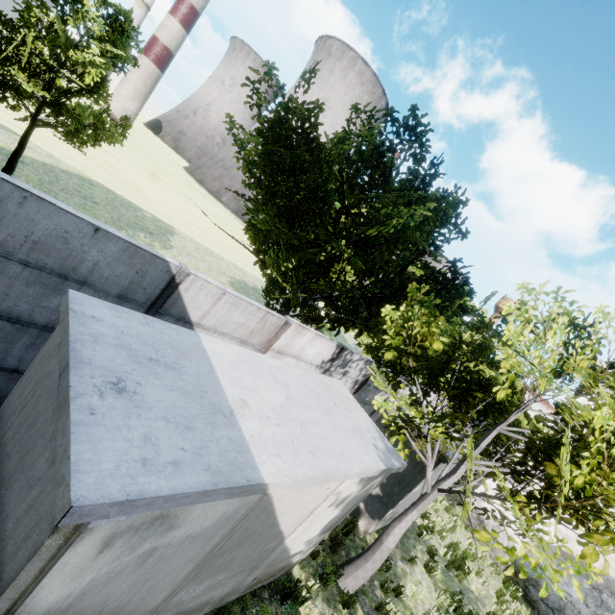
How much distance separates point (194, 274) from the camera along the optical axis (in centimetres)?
538

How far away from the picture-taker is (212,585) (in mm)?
4145

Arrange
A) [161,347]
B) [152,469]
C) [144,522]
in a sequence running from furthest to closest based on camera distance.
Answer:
[161,347] → [144,522] → [152,469]

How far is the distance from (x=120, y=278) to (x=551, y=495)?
7897 millimetres

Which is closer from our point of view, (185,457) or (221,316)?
(185,457)

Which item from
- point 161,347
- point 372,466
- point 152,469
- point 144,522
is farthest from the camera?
point 372,466

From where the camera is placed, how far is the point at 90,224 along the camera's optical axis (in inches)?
164

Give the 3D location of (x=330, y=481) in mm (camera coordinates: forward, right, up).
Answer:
(3867, 284, -2193)

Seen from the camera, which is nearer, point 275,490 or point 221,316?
point 275,490

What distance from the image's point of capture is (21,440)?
8.75ft

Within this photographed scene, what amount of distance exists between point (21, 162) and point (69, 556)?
1776cm

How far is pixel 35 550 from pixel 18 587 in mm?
361

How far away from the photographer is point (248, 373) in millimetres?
4348

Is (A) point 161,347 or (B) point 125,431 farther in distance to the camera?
(A) point 161,347

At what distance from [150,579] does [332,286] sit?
7.25 m

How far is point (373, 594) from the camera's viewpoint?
7586 millimetres

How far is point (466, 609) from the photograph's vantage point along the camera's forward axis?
31.4ft

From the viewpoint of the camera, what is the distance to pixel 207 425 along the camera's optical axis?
292cm

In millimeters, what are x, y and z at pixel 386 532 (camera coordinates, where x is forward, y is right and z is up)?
(7074, 1824, -5184)

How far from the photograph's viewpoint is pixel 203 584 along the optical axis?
391cm

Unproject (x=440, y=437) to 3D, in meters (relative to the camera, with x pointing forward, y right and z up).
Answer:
(7.82, 3.38, -3.31)

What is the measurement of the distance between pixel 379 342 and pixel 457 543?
11417mm

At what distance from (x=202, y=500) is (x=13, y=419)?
7.03ft
